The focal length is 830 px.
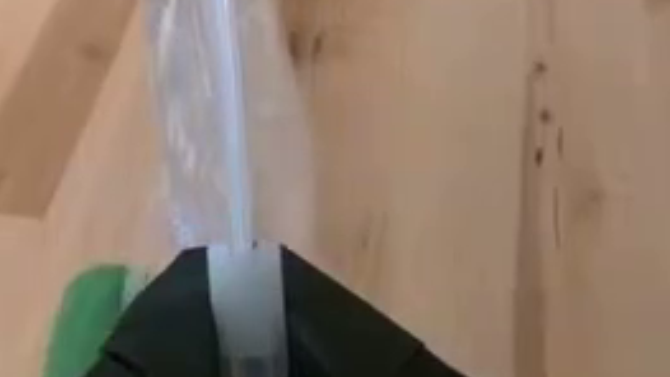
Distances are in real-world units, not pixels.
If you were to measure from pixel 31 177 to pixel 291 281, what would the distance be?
0.26 meters

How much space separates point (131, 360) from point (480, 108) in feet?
0.94

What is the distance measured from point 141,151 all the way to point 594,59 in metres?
0.19

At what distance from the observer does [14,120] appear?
345mm

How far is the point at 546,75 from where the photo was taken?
35.5cm

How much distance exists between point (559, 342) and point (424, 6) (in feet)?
0.57

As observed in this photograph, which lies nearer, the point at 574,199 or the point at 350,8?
the point at 574,199

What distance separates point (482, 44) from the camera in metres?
0.37

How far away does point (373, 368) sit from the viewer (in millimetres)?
74

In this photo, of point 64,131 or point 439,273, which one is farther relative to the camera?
point 64,131

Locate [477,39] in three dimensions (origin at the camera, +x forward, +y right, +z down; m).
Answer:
(0.371, 0.059, -0.064)

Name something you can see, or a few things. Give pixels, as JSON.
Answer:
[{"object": "clear plastic bag", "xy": [207, 62]}]

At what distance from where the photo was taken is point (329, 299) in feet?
0.30

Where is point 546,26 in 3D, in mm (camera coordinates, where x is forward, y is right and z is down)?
(375, 87, -69)

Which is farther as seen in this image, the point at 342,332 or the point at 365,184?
the point at 365,184

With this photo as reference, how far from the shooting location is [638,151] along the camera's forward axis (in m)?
0.33

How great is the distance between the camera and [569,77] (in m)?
0.35

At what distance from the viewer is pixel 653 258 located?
29.7cm
